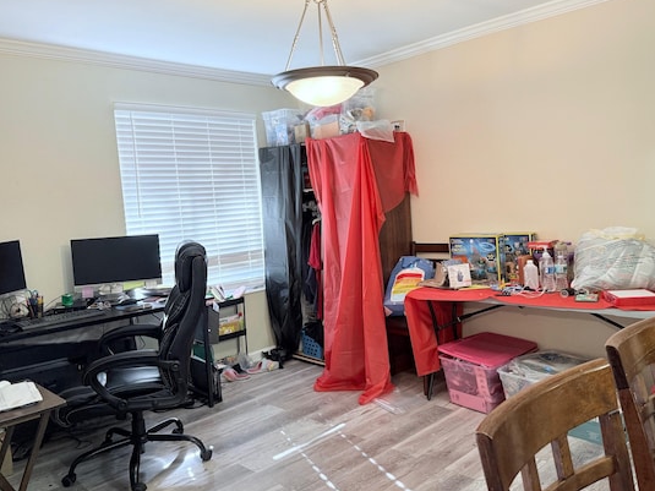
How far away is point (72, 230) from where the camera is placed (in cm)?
367

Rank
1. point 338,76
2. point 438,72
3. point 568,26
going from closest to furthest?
point 338,76, point 568,26, point 438,72

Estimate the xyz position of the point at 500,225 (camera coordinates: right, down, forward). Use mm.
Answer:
(1228, -139, 3601)

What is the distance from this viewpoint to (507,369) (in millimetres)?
3160

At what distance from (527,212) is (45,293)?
10.8 feet

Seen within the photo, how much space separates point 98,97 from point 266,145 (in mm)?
1460

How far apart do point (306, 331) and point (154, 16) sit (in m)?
2.61

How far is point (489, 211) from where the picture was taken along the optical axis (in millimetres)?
3647

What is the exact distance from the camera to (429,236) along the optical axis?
4048 mm

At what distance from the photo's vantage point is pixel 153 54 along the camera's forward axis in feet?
12.5

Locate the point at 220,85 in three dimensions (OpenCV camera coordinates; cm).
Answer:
(-91, -137, 443)

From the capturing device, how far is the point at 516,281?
10.9ft

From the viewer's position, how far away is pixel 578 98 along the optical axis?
3.12 m

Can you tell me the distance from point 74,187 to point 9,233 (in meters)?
0.50

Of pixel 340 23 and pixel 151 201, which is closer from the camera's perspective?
pixel 340 23

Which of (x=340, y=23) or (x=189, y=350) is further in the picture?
(x=340, y=23)

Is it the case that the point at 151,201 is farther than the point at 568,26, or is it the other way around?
the point at 151,201

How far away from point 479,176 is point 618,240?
3.70 ft

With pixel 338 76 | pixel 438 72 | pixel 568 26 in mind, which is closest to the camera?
pixel 338 76

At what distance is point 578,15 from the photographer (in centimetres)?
306

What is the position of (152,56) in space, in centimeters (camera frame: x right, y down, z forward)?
(-130, -140, 387)

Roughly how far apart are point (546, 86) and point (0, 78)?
3.50 m

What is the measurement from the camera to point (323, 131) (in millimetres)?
4027
